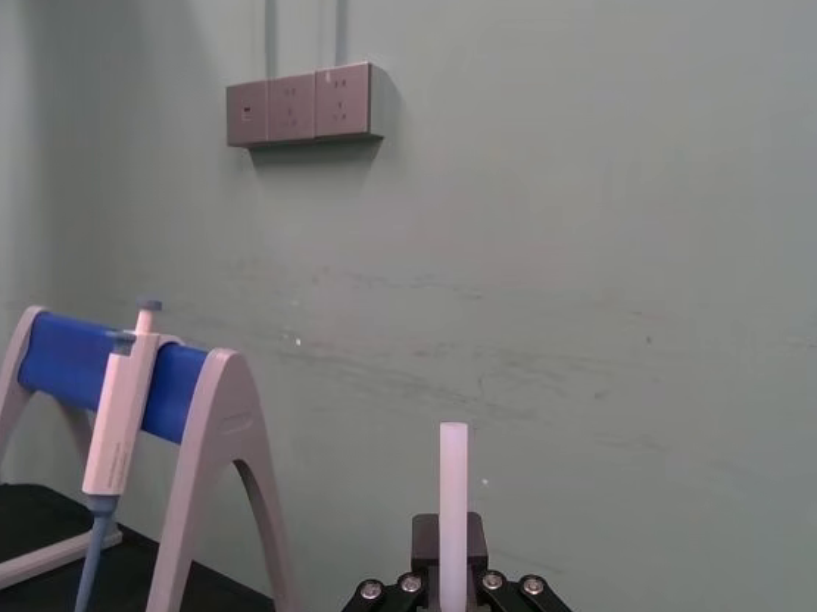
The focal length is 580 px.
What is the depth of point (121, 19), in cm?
101.7
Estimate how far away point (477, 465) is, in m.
0.730
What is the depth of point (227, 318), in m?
0.944
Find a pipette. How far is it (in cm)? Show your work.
Location: (130, 367)
Edge pixels: (87, 463), (127, 472)
Apparent size = √((127 − 87)² + (472 − 463)²) = 41 px
True size ≈ 2.8 cm
Depth = focal length × true size / apparent size = 580 × 2.8 / 41 = 39.6 cm
